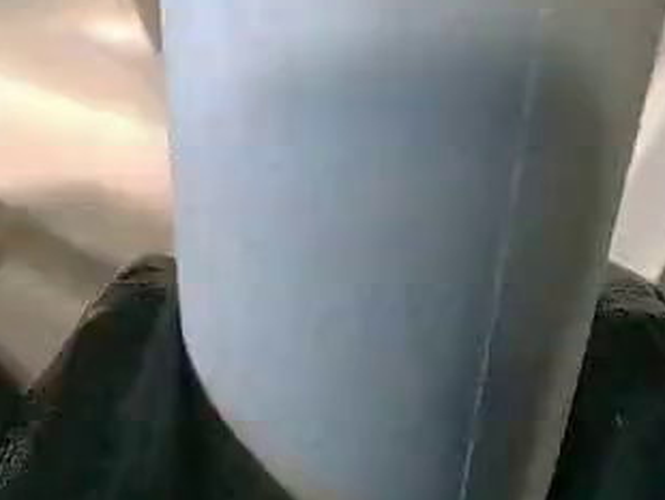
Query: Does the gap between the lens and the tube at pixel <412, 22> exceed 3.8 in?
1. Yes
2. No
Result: 2
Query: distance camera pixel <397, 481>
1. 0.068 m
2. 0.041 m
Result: 1
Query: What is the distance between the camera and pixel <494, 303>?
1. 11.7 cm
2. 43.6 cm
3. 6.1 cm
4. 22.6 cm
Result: 3
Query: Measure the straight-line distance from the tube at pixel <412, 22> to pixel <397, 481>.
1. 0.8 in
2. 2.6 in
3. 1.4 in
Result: 3
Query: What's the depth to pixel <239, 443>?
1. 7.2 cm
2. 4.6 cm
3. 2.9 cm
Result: 1
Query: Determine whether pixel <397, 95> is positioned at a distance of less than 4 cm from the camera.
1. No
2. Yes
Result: 1
